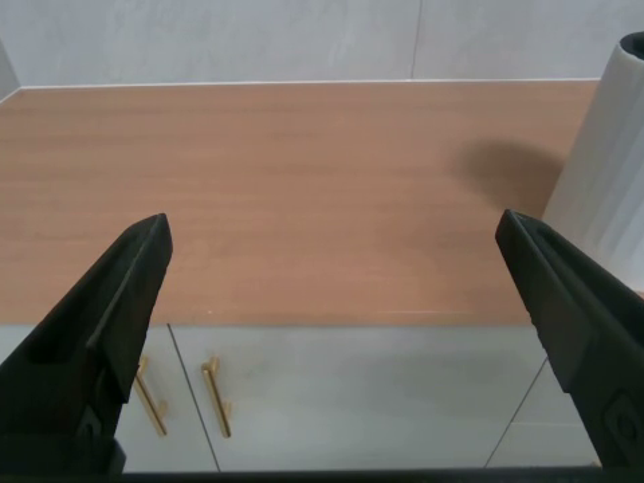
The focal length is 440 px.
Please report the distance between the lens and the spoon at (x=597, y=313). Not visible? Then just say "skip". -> skip
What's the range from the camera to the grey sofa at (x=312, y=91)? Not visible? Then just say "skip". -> skip
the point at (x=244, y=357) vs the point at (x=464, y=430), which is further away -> The point at (x=464, y=430)
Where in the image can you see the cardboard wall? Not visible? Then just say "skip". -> skip
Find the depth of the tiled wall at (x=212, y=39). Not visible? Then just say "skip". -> 81.6cm
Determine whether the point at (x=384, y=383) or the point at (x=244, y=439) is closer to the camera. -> The point at (x=384, y=383)
